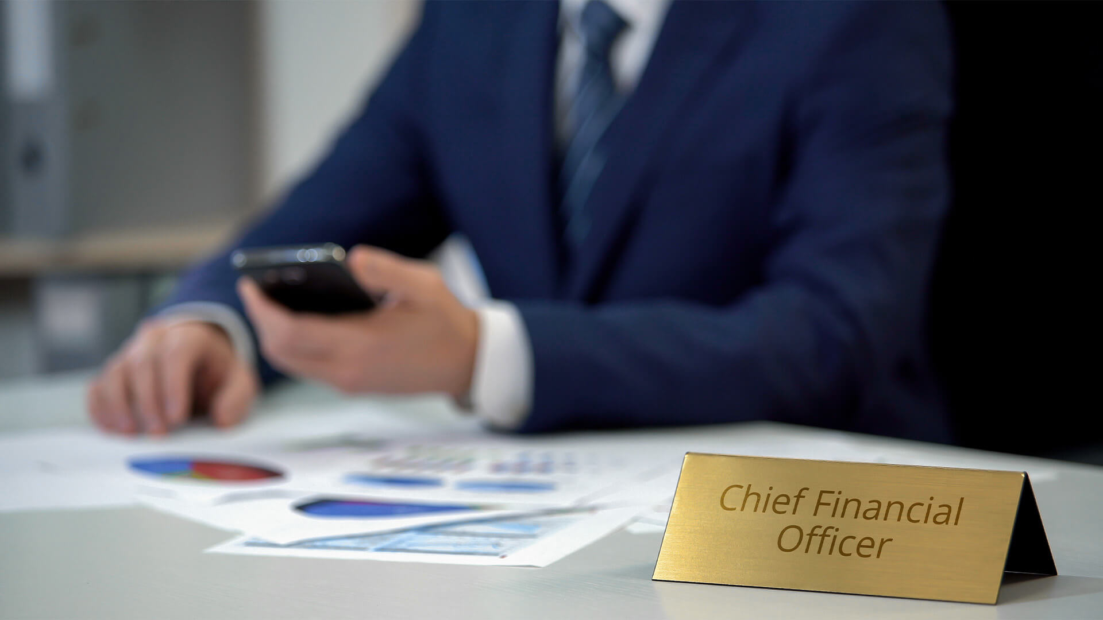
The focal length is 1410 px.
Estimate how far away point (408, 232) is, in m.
1.578
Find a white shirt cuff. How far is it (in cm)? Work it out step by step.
Location: (502, 366)
Edges: (501, 301), (504, 429)
Size in the image = √((504 − 501)² + (429 − 301)²) = 128 px
Actual size ≈ 9.6 cm
Distance from the camera = focal length × actual size ÷ size in the image = 1410 × 9.6 ÷ 128 = 105.8 cm
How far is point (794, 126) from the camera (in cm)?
118.5
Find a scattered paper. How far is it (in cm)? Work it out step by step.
Location: (459, 542)
Edges: (207, 551), (634, 512)
Size in the image = √((634 − 207)² + (551 − 512)²) = 429 px
Actual size ≈ 23.0 cm
Distance from the camera = focal length × actual size ÷ size in the image = 1410 × 23.0 ÷ 429 = 75.6 cm
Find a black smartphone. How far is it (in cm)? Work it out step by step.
Location: (304, 277)
Edges: (230, 255), (374, 300)
Size in the image = √((374 − 230)² + (300 − 255)²) = 151 px
Actual size ≈ 10.6 cm
Distance from the camera = focal length × actual size ÷ size in the image = 1410 × 10.6 ÷ 151 = 99.0 cm
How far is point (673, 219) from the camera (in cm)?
129.1
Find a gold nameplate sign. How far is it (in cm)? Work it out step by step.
Location: (851, 529)
Edges: (668, 522), (1042, 535)
Size in the image = √((1042 − 668)² + (535 − 522)²) = 374 px
Actual size ≈ 18.0 cm
Distance from the camera = focal length × actual size ÷ size in the image = 1410 × 18.0 ÷ 374 = 67.9 cm
